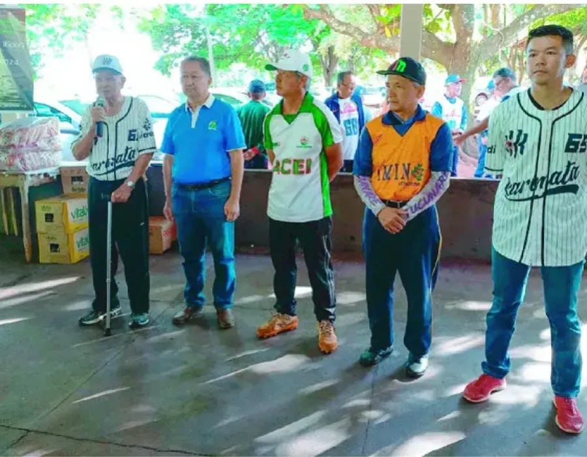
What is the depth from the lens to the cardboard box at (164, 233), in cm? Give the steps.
Opposite edges: (160, 216), (160, 254)
True size parallel to the image plane ≈ 38.3 cm
Size in pixels = 254 - 216 = 38 px
Focal length ≈ 540 px
Distance from the camera = focal length × true size / size in pixels = 540 × 38.3 / 38 = 544.3 cm
